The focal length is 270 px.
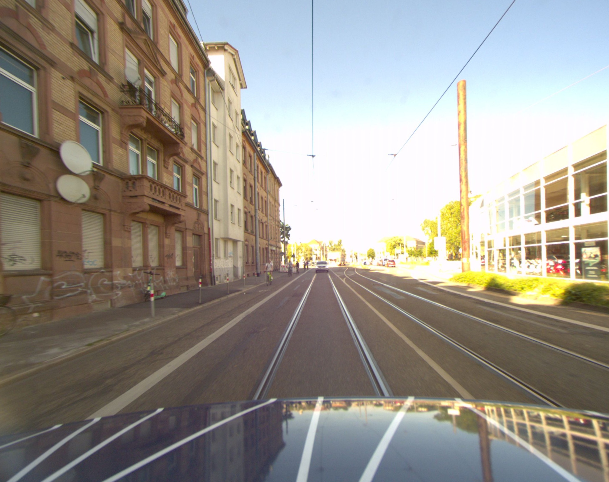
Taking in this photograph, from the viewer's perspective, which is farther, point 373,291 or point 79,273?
point 373,291

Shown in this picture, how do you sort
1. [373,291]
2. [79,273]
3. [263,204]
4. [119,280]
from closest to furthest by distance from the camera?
[79,273] → [119,280] → [373,291] → [263,204]

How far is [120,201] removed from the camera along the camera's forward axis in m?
10.6

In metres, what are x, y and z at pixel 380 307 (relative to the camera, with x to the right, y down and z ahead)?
(2.51, 2.19, 8.44)

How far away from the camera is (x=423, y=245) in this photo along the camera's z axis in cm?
7495

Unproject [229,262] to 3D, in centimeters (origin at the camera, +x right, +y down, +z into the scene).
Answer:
(-593, 182, 2183)

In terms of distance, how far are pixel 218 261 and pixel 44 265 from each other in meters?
11.9

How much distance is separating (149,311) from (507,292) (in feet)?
45.9

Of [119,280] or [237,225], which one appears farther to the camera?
[237,225]

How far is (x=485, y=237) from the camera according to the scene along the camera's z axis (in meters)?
23.1

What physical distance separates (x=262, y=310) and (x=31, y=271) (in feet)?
20.7

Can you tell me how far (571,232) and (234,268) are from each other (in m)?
22.9

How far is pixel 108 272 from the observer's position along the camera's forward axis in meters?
9.87

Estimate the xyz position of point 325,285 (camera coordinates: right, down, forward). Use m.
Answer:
(1.48, 2.99, 17.60)

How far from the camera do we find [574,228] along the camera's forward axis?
12.9 meters

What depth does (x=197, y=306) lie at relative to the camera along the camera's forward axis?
34.5ft

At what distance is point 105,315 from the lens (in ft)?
29.9

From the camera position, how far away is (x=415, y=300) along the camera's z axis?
9547 millimetres

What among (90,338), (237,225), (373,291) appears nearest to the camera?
(90,338)

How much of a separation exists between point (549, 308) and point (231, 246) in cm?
2007

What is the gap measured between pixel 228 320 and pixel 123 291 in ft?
16.4

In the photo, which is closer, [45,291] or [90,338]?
[90,338]

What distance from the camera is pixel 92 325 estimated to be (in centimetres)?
777
